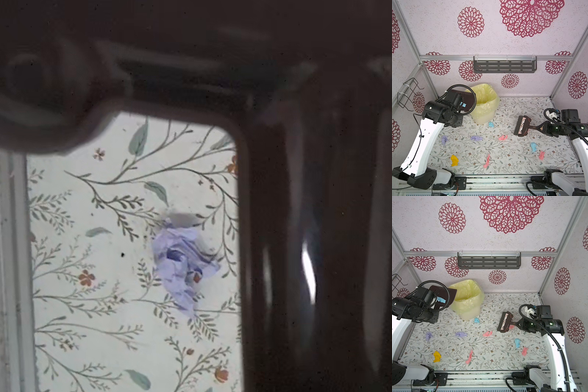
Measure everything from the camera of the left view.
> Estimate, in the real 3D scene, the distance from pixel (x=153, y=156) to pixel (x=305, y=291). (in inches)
15.4 in
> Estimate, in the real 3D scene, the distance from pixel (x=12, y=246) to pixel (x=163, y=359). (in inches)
7.0 in
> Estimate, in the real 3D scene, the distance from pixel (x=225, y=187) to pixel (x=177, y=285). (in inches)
3.4 in
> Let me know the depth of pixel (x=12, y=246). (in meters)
0.521 m
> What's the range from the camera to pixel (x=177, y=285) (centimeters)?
42.3 cm
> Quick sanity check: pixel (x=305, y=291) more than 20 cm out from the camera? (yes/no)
no
